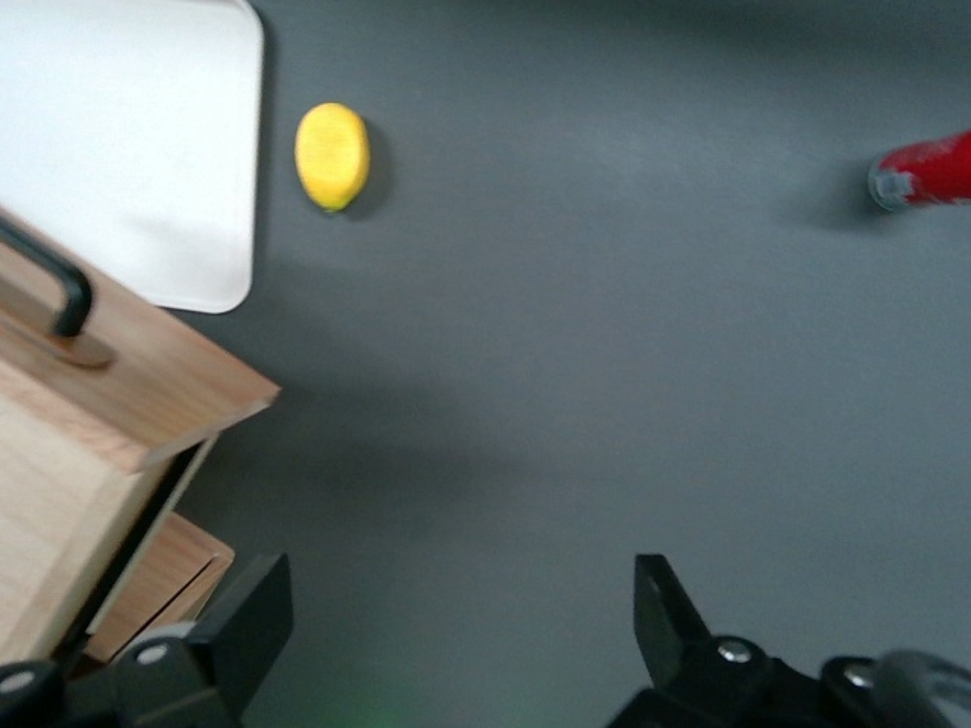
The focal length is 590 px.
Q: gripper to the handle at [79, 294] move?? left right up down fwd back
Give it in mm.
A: left 181, up 71, forward 121
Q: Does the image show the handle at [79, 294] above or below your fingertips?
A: above
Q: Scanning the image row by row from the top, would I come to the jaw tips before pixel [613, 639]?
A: yes
